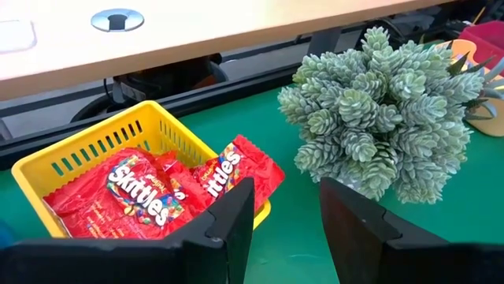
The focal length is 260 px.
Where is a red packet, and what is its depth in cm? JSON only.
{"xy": [242, 162], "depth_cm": 19.0}
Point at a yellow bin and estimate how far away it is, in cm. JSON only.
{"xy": [144, 127], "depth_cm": 24.3}
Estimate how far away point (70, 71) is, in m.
0.319
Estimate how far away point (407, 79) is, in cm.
16.5
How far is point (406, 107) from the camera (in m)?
0.168
